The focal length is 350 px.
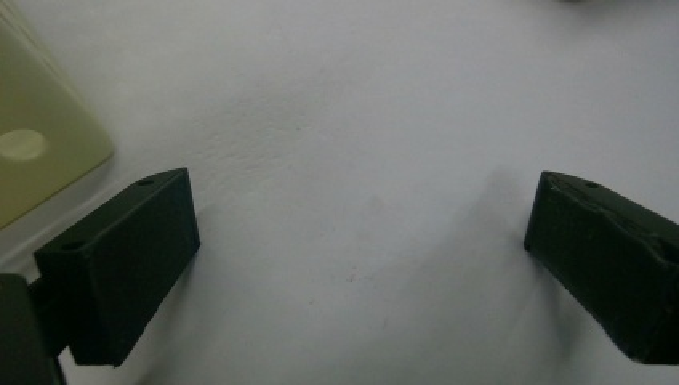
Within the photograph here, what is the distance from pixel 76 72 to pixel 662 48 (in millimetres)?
216

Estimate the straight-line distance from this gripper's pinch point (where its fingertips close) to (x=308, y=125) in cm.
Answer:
2.3

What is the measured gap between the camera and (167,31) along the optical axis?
129mm

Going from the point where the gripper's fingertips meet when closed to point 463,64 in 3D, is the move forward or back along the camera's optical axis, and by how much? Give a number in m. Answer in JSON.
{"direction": "forward", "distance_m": 0.018}

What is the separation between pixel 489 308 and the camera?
9.1cm

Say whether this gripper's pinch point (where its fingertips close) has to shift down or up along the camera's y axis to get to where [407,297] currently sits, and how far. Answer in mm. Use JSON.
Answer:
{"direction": "down", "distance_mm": 32}

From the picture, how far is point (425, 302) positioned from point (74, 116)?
103 mm

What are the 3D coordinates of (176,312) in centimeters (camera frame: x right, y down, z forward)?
(-4.2, 3.1, 8.9)

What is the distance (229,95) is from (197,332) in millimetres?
74

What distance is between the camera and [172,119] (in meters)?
0.113

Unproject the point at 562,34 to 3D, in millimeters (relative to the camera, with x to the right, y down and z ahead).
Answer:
(87, -62, 134)

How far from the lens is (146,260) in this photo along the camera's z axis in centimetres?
6.9

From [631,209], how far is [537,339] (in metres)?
0.042

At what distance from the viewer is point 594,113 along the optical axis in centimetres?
11.9

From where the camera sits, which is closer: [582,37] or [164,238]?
[164,238]

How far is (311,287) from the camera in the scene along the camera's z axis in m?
0.092

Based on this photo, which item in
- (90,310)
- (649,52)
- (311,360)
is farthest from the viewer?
(649,52)

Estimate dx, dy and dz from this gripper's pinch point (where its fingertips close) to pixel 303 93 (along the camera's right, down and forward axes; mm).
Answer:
(-17, -29, 10)

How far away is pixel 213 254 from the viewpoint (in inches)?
3.74

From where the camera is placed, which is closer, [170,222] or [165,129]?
[170,222]

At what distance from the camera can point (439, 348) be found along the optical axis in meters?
0.086

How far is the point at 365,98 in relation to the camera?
118 millimetres

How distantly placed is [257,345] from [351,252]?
3.4 cm

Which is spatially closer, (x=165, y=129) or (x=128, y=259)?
(x=128, y=259)

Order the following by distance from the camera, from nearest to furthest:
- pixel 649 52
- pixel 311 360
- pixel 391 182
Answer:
pixel 311 360 < pixel 391 182 < pixel 649 52

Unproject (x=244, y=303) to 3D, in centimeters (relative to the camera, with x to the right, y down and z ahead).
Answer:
(-2.5, 2.9, 9.0)
